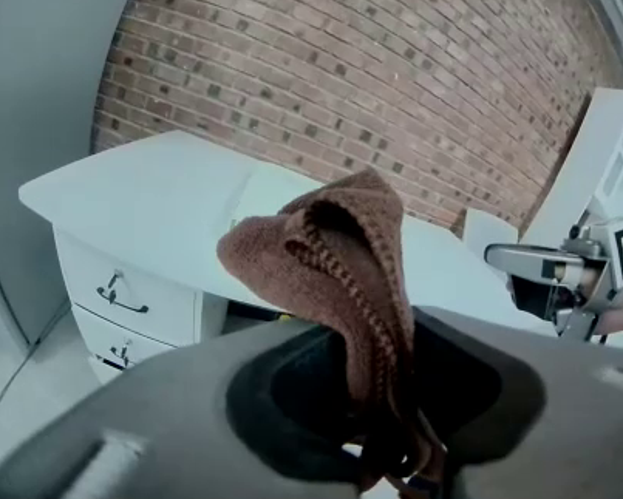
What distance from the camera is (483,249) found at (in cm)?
95.4

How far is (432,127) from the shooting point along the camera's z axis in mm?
747

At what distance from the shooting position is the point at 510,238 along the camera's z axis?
3.237 feet

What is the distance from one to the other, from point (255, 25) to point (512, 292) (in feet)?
3.148

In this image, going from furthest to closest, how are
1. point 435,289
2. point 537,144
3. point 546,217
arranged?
point 546,217 > point 537,144 > point 435,289

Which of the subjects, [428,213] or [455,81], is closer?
[455,81]

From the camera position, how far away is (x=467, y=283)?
0.577m

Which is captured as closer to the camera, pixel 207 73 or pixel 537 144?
pixel 207 73

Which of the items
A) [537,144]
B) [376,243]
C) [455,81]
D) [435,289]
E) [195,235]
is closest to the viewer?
[376,243]

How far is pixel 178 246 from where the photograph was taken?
1.192 ft

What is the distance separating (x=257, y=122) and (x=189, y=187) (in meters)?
0.392

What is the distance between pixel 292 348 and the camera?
0.076 meters

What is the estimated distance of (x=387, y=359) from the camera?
0.084 m

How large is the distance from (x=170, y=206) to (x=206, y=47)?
599 millimetres

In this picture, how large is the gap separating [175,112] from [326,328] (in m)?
0.944

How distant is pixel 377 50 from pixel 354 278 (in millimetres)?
876

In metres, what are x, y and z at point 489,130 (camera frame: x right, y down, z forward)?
(0.770, -0.510, 0.738)

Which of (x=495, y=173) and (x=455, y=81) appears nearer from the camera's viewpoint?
(x=455, y=81)

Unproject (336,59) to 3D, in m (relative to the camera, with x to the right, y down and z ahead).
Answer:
(0.046, -0.627, 0.622)

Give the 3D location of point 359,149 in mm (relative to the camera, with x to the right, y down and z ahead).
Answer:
(167, -373, 803)

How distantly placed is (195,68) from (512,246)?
0.973 metres

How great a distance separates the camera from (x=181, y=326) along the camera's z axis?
1.374 ft

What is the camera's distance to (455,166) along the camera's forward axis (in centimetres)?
83.9
